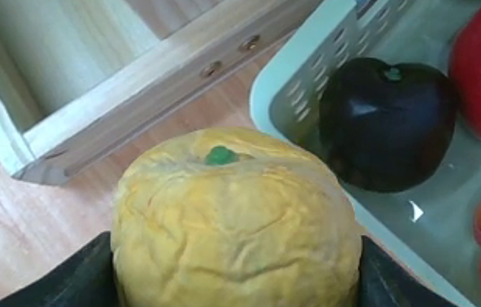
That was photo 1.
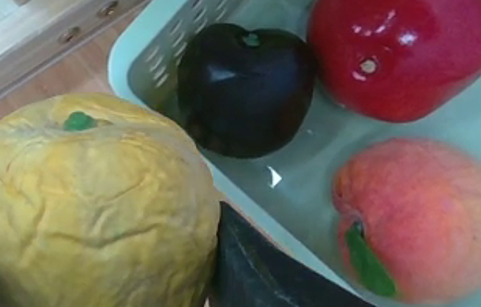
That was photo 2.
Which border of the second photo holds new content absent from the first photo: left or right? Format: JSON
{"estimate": "right"}
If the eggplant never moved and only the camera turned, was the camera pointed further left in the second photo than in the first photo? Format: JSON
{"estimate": "no"}
